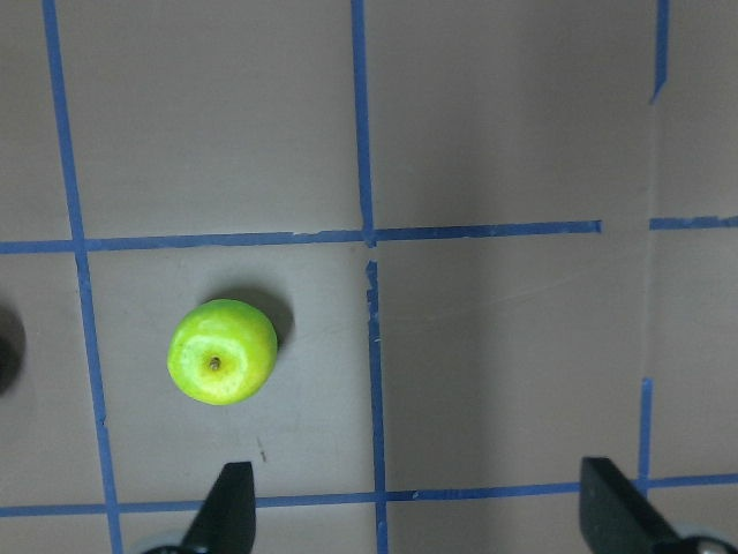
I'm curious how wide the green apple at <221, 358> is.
~7.6 cm
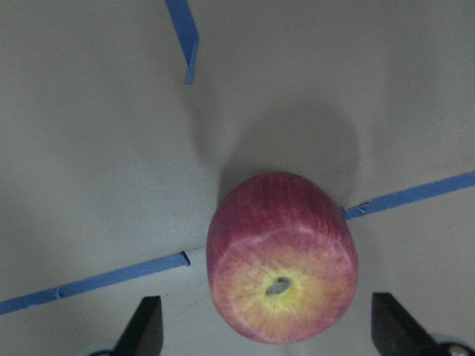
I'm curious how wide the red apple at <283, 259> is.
~6.5 cm
